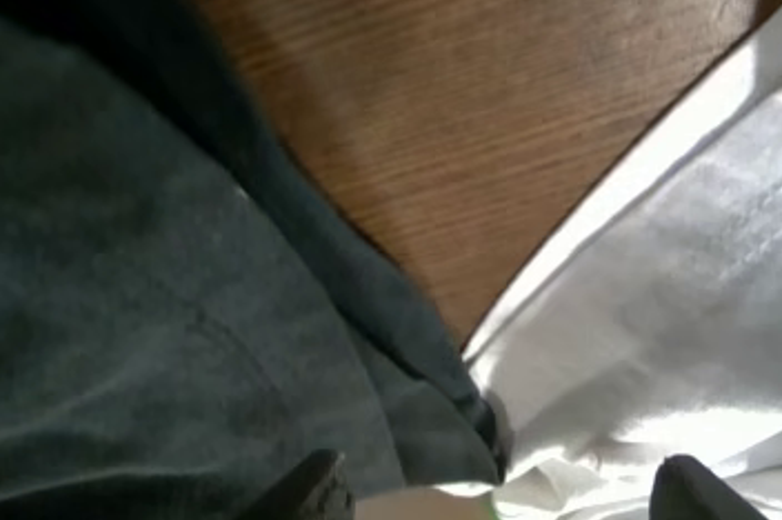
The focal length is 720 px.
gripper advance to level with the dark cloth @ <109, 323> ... 0.037 m.
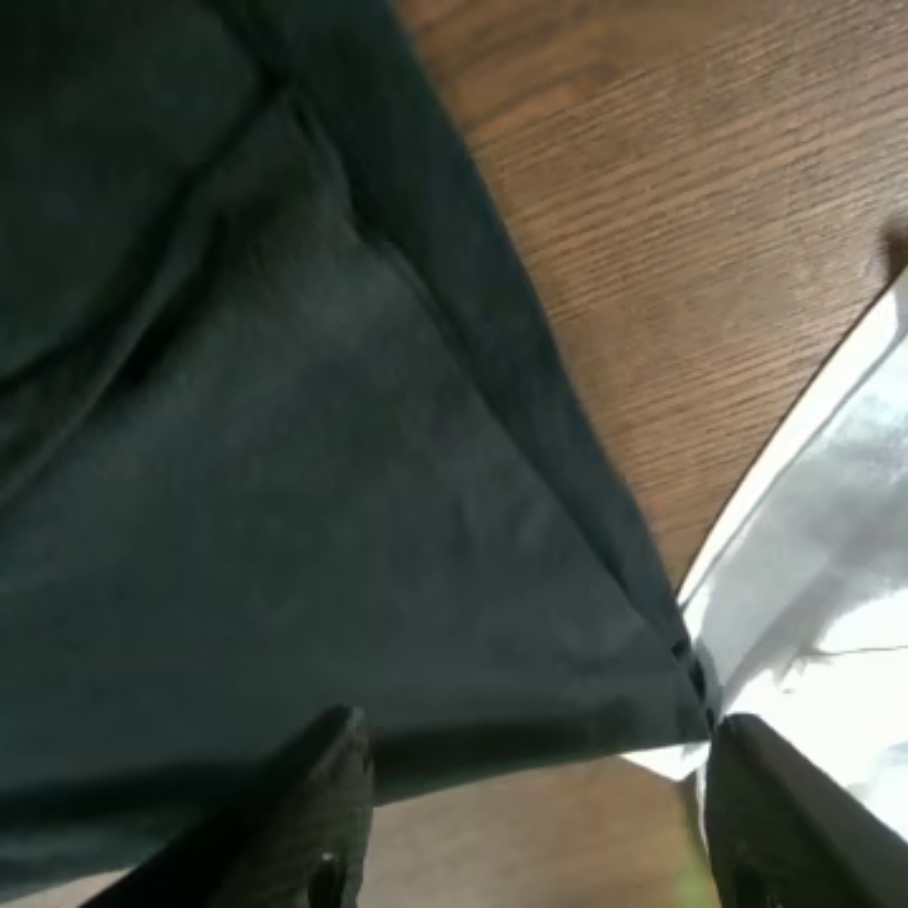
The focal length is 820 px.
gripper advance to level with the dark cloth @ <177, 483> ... 0.109 m.
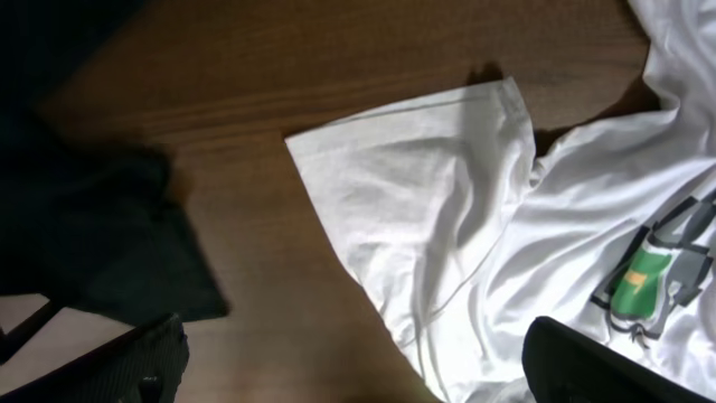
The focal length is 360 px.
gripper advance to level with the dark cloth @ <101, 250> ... 0.209 m.
